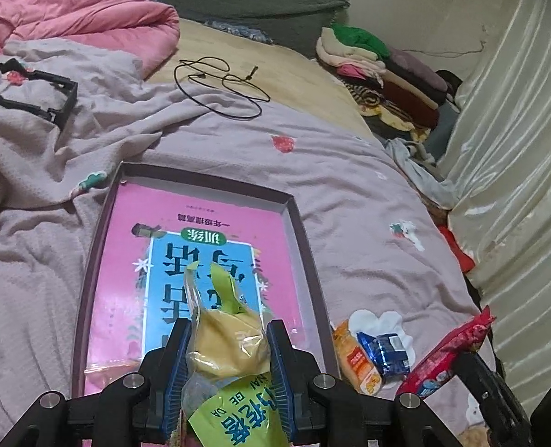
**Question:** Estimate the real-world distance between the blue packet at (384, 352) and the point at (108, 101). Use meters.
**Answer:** 0.534

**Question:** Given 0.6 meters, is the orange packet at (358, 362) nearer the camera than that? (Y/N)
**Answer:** Y.

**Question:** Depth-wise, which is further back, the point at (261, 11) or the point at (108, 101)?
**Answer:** point at (261, 11)

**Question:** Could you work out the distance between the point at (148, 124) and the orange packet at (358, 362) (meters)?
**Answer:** 0.415

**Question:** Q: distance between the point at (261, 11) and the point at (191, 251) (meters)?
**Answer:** 1.958

